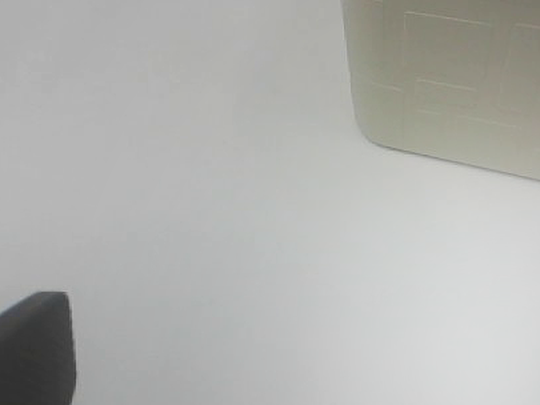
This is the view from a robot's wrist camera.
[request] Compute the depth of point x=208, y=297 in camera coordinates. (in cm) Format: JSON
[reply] {"estimate_cm": 40.9}
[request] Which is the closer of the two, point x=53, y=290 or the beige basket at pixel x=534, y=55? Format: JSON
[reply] {"estimate": "beige basket at pixel x=534, y=55"}
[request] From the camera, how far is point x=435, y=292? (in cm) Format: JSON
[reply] {"estimate_cm": 39.4}
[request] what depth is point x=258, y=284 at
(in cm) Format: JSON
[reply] {"estimate_cm": 41.1}
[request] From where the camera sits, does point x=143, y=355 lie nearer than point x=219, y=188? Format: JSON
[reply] {"estimate": true}
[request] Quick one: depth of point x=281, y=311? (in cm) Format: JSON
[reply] {"estimate_cm": 39.8}
